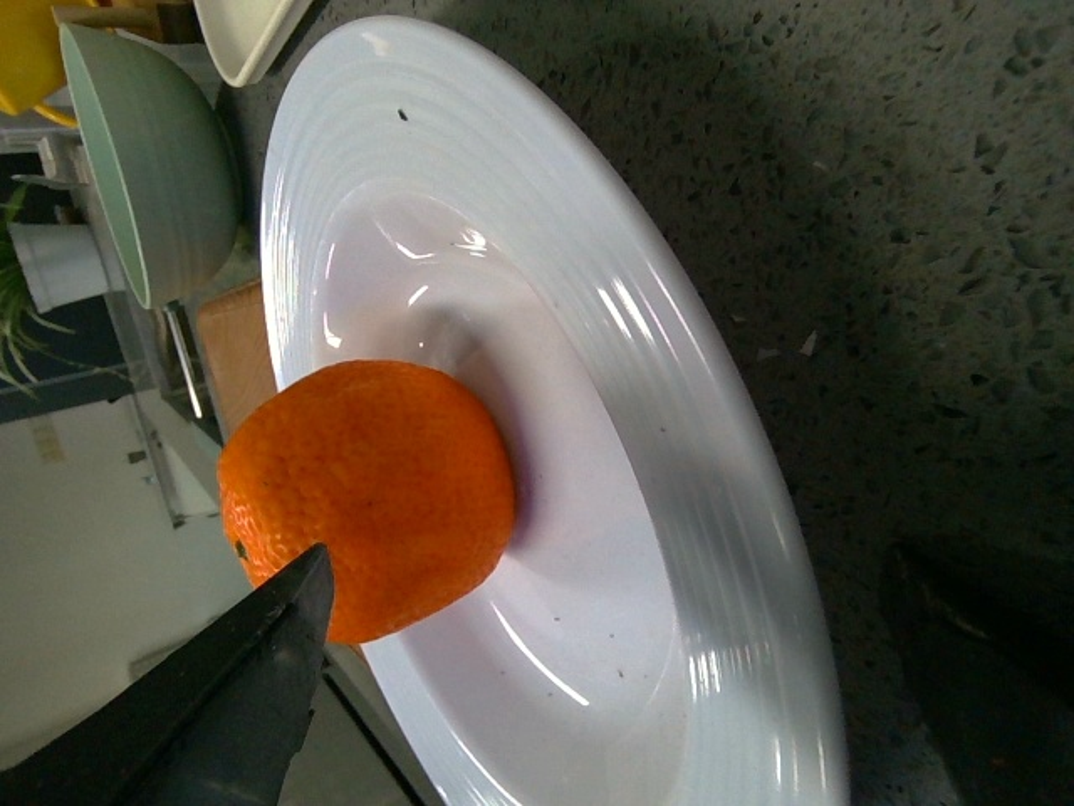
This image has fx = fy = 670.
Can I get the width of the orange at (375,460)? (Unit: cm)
6.8 centimeters
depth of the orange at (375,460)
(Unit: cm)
15.5 centimeters
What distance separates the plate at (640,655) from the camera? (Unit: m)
0.158 meters
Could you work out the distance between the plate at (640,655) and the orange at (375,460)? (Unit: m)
0.078 meters
